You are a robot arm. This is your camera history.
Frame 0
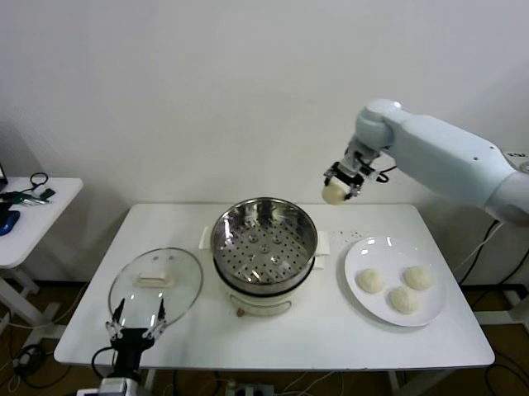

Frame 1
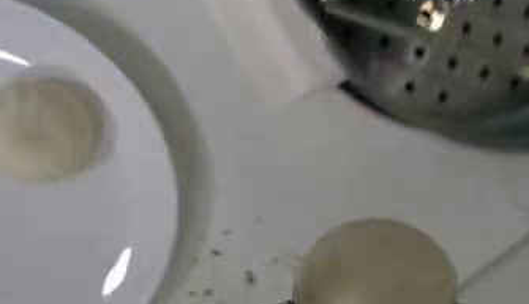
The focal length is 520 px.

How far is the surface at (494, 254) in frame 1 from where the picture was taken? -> 53.0cm.
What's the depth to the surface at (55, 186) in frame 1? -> 46.7cm.
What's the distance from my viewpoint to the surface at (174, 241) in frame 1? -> 48.2cm.
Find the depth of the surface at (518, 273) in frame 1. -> 53.2cm.
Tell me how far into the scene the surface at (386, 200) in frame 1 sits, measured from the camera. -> 50.4cm.
